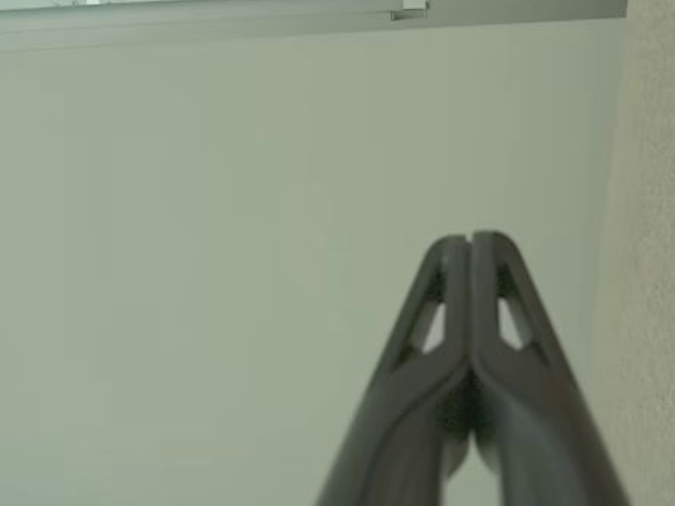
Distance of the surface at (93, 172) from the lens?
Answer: 70.2 cm.
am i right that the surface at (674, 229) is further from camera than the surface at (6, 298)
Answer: No.
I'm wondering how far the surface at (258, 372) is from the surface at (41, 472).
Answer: 30.1 cm.
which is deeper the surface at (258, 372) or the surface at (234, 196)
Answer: The surface at (258, 372).
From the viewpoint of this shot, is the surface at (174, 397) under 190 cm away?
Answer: Yes.
